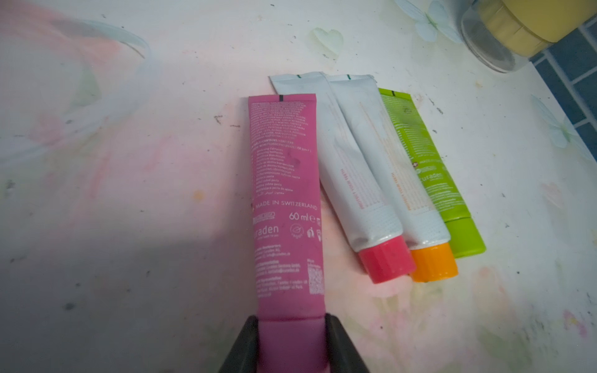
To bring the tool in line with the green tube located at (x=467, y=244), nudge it right.
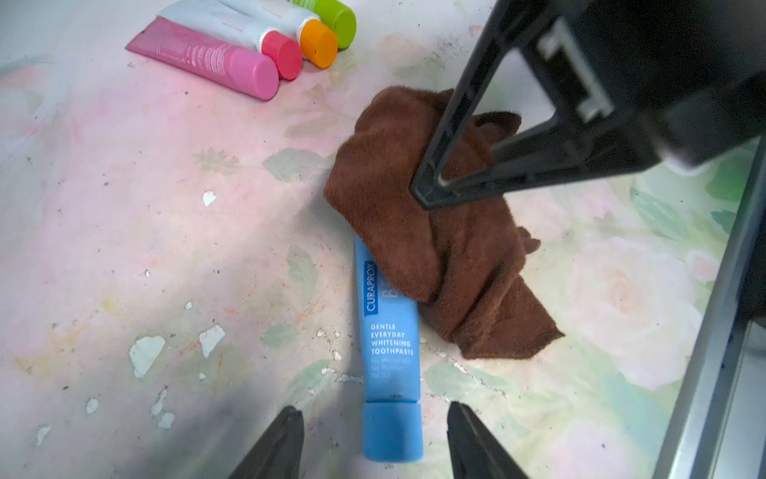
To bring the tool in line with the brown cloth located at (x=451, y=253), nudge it right.
